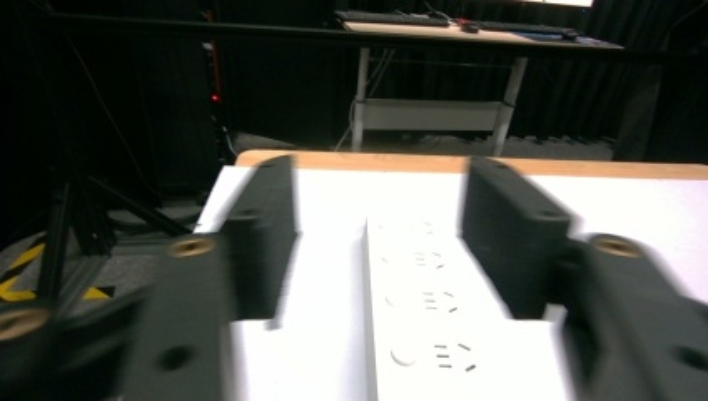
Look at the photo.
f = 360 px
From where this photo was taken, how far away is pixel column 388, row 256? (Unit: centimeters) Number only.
27.6
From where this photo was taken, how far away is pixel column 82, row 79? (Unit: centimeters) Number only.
109.8
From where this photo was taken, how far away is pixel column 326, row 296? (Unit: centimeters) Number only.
28.0
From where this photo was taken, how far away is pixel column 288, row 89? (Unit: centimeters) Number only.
192.3
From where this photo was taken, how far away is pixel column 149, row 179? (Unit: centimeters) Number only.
147.6
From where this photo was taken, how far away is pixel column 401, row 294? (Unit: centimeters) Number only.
23.9
